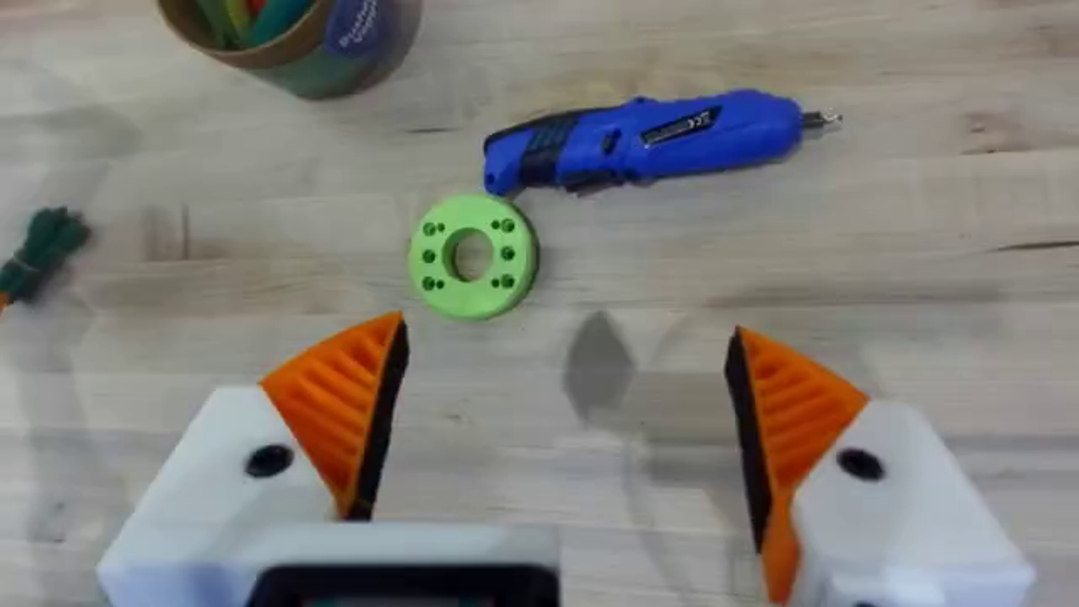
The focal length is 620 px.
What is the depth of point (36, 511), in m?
0.511
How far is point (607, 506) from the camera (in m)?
0.412
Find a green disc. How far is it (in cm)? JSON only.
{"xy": [474, 300], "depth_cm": 42.1}
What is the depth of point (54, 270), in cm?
52.7
